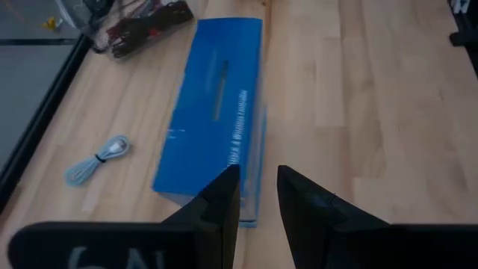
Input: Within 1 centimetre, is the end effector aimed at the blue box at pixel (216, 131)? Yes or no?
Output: no
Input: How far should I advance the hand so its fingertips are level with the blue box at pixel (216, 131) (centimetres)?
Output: approximately 7.3 centimetres
